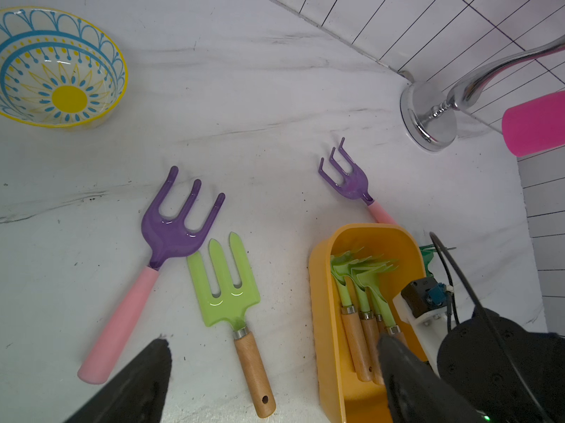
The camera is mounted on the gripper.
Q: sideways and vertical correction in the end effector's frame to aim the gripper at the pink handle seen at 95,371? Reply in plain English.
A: You'd move 155 millimetres to the left and 131 millimetres down.
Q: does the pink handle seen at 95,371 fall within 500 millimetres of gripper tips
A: yes
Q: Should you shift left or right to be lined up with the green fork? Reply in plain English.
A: Left, I think.
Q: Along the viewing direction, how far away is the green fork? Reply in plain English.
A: The green fork sits about 285 millimetres away.
